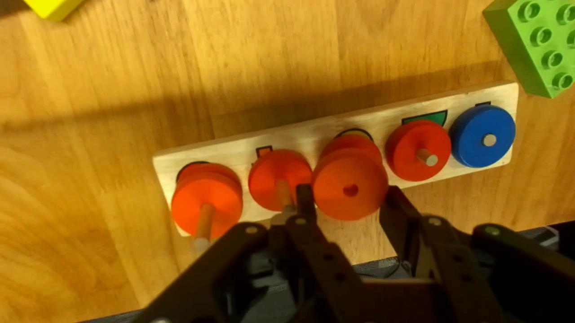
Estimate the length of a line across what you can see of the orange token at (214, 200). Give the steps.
True size: about 3.4 cm
Opposite edges: (173, 197), (242, 202)
Apparent size = sqrt((242 - 173)^2 + (202 - 197)^2) = 69 px
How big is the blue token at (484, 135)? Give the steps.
True size: about 3.5 cm
Opposite edges: (451, 140), (515, 131)
Apparent size = sqrt((515 - 451)^2 + (140 - 131)^2) = 65 px
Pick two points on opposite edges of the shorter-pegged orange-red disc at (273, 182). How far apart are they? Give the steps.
True size: about 3.5 cm
Opposite edges: (257, 203), (297, 152)
Apparent size = sqrt((297 - 257)^2 + (203 - 152)^2) = 65 px
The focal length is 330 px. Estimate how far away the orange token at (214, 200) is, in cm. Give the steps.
Depth = focal length * true size / apparent size = 330 * 3.4 / 69 = 16.3 cm
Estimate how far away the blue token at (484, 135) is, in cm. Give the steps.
Depth = focal length * true size / apparent size = 330 * 3.5 / 65 = 17.8 cm
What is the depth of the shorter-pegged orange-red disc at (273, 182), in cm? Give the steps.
Depth = focal length * true size / apparent size = 330 * 3.5 / 65 = 17.8 cm
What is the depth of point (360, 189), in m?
0.156
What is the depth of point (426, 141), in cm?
17.5
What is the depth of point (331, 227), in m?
0.223
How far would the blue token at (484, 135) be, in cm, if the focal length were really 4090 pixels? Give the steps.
Depth = focal length * true size / apparent size = 4090 * 3.5 / 65 = 220.2 cm
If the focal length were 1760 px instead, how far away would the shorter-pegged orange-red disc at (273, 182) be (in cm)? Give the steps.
Depth = focal length * true size / apparent size = 1760 * 3.5 / 65 = 94.8 cm
